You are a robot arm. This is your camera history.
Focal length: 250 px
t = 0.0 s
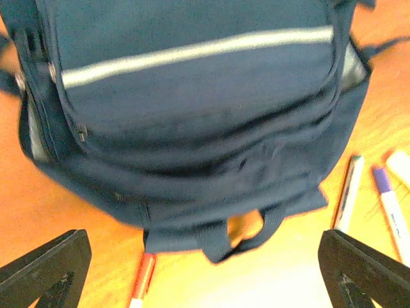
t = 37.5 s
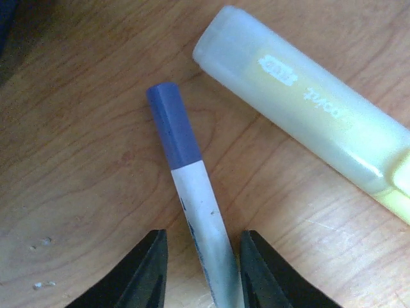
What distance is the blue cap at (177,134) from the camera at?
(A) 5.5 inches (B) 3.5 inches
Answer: (B)
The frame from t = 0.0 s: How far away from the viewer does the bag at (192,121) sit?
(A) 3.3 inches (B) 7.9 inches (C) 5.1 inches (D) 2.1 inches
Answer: (B)
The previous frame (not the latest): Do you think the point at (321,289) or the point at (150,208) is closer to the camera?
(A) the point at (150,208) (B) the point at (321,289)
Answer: (A)
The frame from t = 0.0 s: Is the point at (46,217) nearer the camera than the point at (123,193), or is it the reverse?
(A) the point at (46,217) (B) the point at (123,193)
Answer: (B)
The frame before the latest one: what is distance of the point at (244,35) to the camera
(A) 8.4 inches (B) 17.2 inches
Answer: (A)
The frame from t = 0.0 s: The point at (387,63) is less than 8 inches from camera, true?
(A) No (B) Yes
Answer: (A)
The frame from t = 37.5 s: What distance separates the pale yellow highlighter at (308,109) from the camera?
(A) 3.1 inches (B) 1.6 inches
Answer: (A)
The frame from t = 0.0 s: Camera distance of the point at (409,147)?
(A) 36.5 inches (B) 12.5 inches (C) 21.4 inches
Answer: (B)
